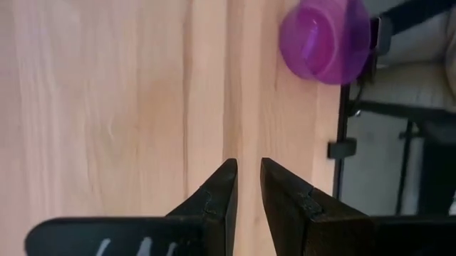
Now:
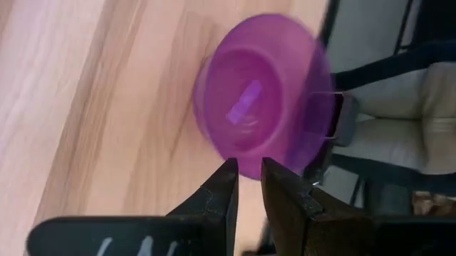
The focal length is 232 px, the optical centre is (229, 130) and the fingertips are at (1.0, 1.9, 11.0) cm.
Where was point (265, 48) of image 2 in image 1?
[316, 4]
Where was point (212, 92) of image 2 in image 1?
[291, 42]
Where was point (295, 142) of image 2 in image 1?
[347, 62]
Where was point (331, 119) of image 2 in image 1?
[371, 38]
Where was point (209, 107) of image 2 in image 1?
[288, 51]
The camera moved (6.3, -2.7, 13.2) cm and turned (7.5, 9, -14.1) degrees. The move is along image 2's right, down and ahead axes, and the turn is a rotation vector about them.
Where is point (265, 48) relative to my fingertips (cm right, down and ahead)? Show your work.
In image 1: (316, 4)
Lens distortion: small
Corrected for the turn = (316, 4) rotated by (-7.5, -9, 14.1) degrees = (295, 64)
Shift in x = 295 - 265 = 30 px
Pixels from centre = 295 - 229 = 66 px
Depth = (focal length * move right - pixels from centre * move ahead) / shift = (232 * 6.3 - 66 * 13.2) / 30 = (1461.6 - 871.2) / 30 = 590.4 / 30 = 19.7 cm
Right of the camera = (x - centre x) * depth / focal length = (265 - 229) * 19.7 / 232 = 3.1 cm
Down from the camera = (y - centre y) * depth / focal length = (48 - 130) * 19.7 / 232 = -7.0 cm
Offset = (right, down, depth) - fingertips = (3.1, -7.0, 19.7) - (1.0, 1.9, 11.0) = (2.1, -8.9, 8.7) cm
Between the fingers? no
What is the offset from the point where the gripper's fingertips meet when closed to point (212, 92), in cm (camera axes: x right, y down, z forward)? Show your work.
In image 1: (291, 42)
Lens distortion: small
Corrected for the turn = (291, 42) rotated by (-7.5, -9, 14.1) degrees = (267, 89)
Shift in x = 267 - 212 = 55 px
Pixels from centre = 267 - 229 = 38 px
Depth = (focal length * move right - pixels from centre * move ahead) / shift = (232 * 6.3 - 38 * 13.2) / 55 = (1461.6 - 501.6) / 55 = 960 / 55 = 17.5 cm
Right of the camera = (x - centre x) * depth / focal length = (212 - 229) * 17.5 / 232 = -1.3 cm
Down from the camera = (y - centre y) * depth / focal length = (92 - 130) * 17.5 / 232 = -2.9 cm
Offset = (right, down, depth) - fingertips = (-1.3, -2.9, 17.5) - (1.0, 1.9, 11.0) = (-2.3, -4.8, 6.5) cm
Between the fingers? no
